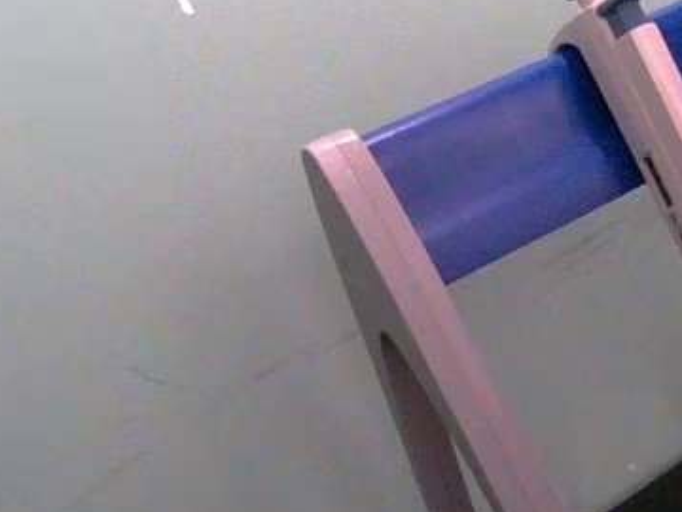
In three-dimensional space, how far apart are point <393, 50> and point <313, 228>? around 10.0 centimeters
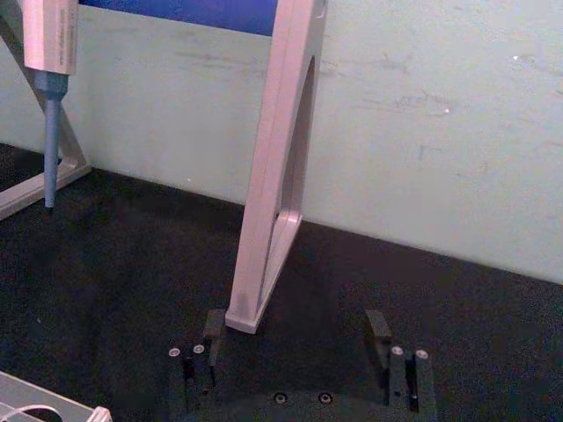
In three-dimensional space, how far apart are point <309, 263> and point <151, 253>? around 15.3 centimeters
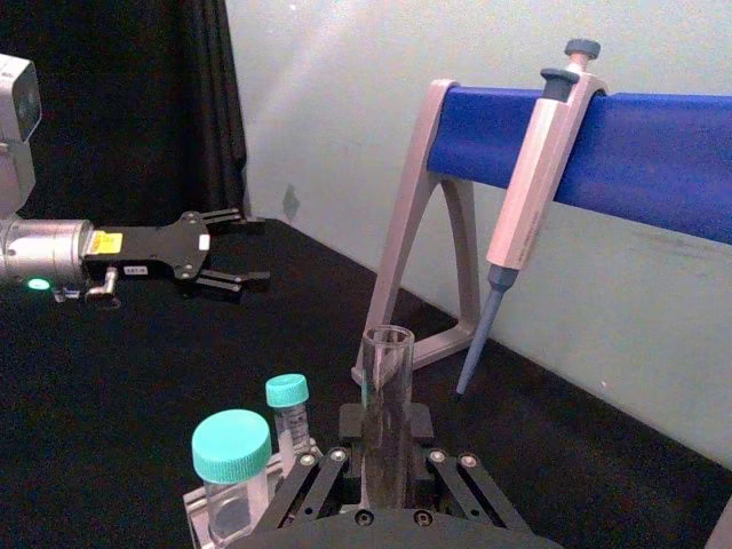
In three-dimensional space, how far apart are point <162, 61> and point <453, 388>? around 81.9 centimeters
